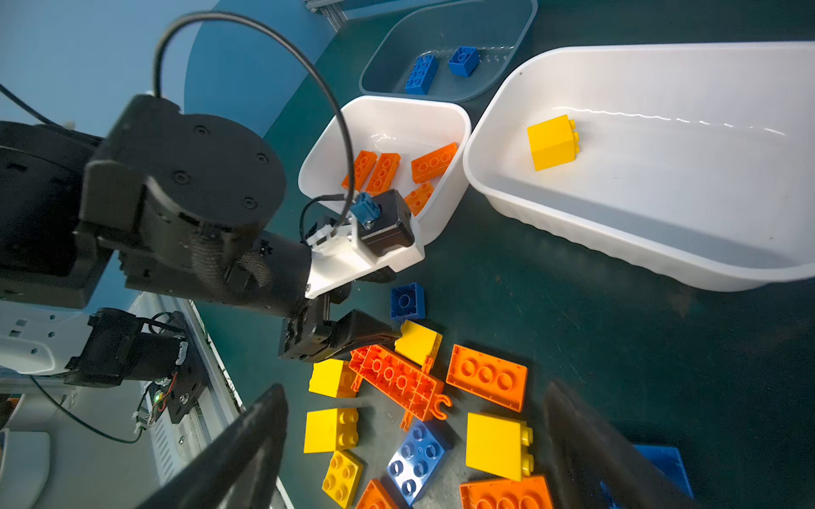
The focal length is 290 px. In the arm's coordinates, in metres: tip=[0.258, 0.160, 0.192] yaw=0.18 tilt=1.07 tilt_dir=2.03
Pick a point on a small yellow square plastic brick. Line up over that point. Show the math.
Small yellow square plastic brick: pixel (499, 439)
Spot straight below the gripper: (504, 407)
Error right in the picture ≈ -0.004 m
Error up in the picture ≈ -0.020 m
Picture right, in the arm's axes = (cos(yaw), sin(yaw)) = (cos(0.18), sin(0.18)) = (0.984, 0.179)
Picture up, in the arm's axes = (-sin(yaw), cos(yaw)) = (-0.179, 0.984)
Move = error right · picture right + error up · picture up = -0.004 · (0.984, 0.179) + (-0.020) · (-0.179, 0.984) = (0.000, -0.020) m
New position = tip + move = (0.258, 0.160) + (0.000, -0.020) = (0.258, 0.140) m
Length of the move = √(0.000² + (-0.020)²) = 0.02000 m
Lined up before the move (within 0.02 m)? 0.02000 ≥ 0.02, so no
